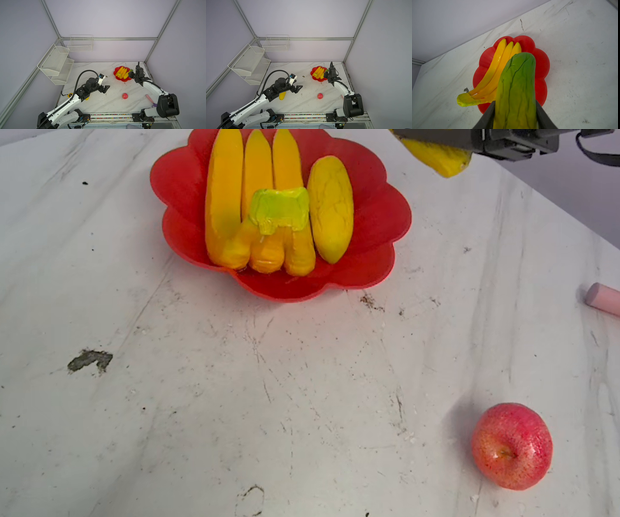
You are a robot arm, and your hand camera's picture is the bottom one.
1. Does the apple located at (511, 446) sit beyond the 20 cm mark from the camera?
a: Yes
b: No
a
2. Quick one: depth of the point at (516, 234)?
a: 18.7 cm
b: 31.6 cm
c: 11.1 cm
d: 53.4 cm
d
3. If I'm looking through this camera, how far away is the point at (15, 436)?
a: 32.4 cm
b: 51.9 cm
a
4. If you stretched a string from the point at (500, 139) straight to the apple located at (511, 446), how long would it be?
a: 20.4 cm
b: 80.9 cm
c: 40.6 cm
a
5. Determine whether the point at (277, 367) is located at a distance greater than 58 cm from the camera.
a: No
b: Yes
a
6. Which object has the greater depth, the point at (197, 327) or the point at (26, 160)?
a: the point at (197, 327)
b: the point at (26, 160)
b
